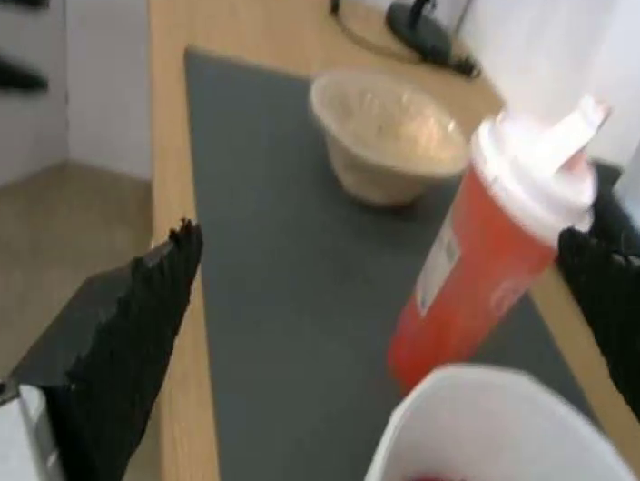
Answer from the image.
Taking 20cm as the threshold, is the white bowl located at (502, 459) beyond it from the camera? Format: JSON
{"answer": true}
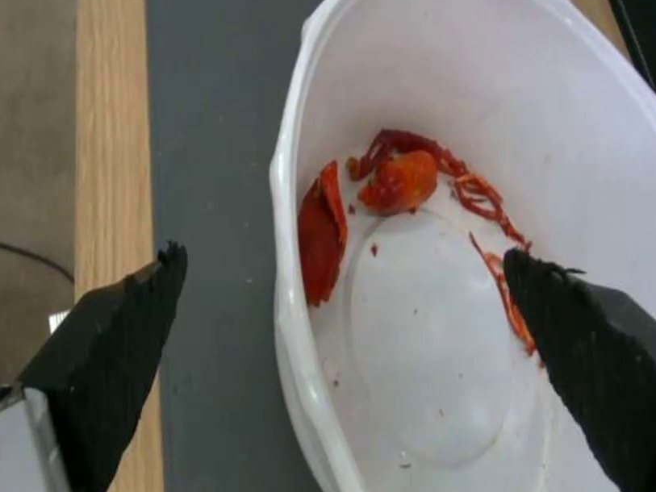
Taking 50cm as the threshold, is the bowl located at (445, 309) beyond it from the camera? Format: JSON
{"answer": false}
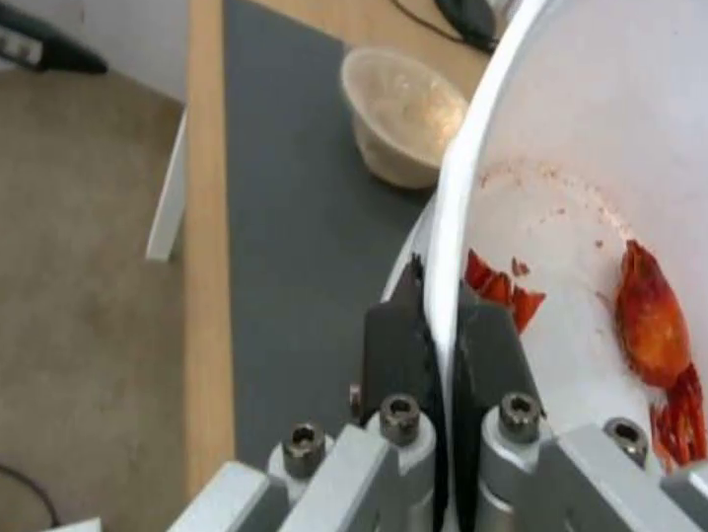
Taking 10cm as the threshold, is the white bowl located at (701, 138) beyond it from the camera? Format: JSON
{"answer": true}
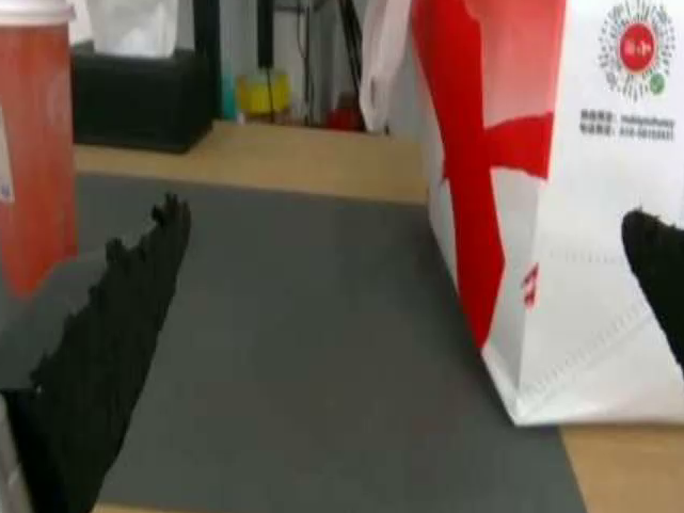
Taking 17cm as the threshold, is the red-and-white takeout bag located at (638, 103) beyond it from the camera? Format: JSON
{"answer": true}
